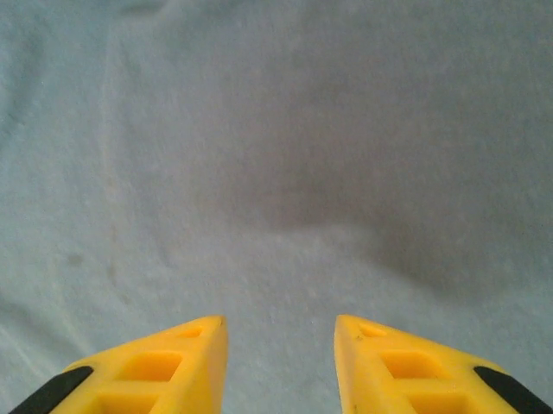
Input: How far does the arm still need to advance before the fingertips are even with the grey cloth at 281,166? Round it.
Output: about 2 in
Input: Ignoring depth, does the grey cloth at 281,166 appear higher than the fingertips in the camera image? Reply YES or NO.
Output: YES
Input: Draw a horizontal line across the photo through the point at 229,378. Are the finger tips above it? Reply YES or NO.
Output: YES
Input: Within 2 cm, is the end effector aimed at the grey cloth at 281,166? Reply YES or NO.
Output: NO
